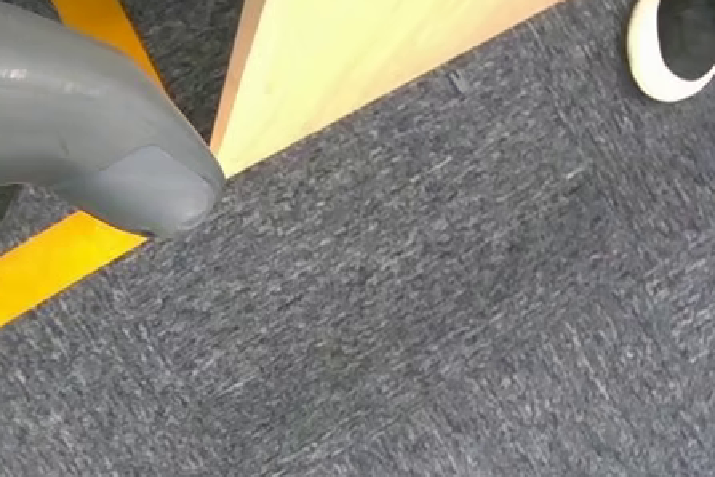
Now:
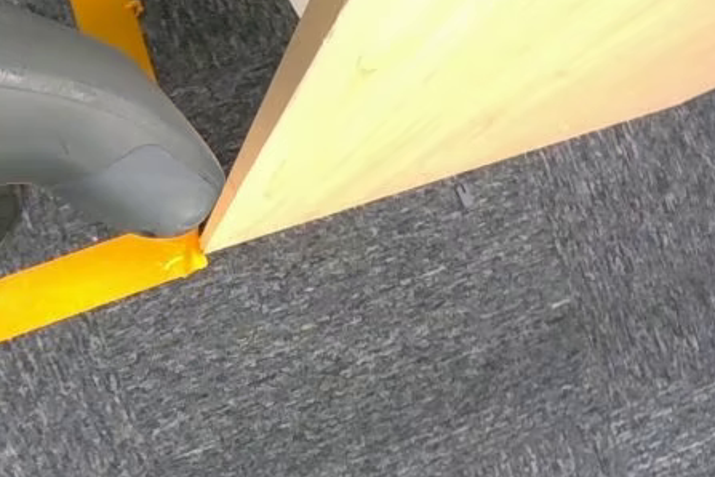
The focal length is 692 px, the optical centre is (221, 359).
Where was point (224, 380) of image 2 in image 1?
[252, 309]
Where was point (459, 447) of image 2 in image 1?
[498, 335]
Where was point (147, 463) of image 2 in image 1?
[192, 405]
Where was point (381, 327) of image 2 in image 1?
[399, 228]
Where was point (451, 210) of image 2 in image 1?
[448, 98]
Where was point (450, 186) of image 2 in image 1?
[442, 75]
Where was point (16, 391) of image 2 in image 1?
[50, 357]
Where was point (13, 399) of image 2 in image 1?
[49, 366]
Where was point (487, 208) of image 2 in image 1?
[483, 90]
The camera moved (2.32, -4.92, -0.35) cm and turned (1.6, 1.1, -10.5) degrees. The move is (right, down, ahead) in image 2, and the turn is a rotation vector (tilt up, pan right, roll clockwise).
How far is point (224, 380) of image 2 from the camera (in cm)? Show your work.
Match in image 1: (252, 309)
Lens distortion: small
Without the rotation = (252, 309) rotated by (-1.6, -1.1, 10.5) degrees = (246, 334)
Parallax in y = 334 - 380 = -46 px
Pixels from centre = 334 - 359 = -25 px
Depth = (focal length * move down - pixels from centre * move ahead) / parallax = (692 * (-4.92) - (-25) * (-0.35)) / (-46) = (-3404.64 - 8.75) / (-46) = -3413.39 / (-46) = 74.2 cm
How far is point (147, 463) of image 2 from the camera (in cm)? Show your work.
Match in image 1: (192, 405)
Lens distortion: small
Without the rotation = (192, 405) rotated by (-1.6, -1.1, 10.5) degrees = (169, 417)
Parallax in y = 417 - 463 = -46 px
Pixels from centre = 417 - 359 = 58 px
Depth = (focal length * move down - pixels from centre * move ahead) / parallax = (692 * (-4.92) - 58 * (-0.35)) / (-46) = (-3404.64 - (-20.3)) / (-46) = -3384.34 / (-46) = 73.6 cm
